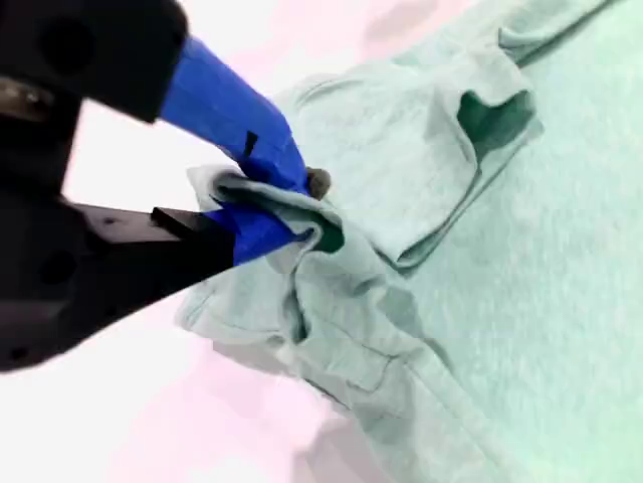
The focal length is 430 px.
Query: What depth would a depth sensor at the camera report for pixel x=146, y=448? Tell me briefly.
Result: Roughly 18.5 cm from the viewpoint.
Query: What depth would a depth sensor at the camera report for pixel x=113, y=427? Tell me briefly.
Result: Roughly 20.3 cm from the viewpoint.
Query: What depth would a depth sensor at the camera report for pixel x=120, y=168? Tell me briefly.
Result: Roughly 25.5 cm from the viewpoint.
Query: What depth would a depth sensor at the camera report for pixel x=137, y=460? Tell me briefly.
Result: Roughly 18.7 cm from the viewpoint.
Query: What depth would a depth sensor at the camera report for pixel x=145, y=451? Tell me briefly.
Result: Roughly 18.5 cm from the viewpoint.
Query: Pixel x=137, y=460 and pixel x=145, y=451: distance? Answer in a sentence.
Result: I get 0.7 cm.
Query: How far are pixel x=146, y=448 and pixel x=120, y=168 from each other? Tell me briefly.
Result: Best guess: 16.4 cm.
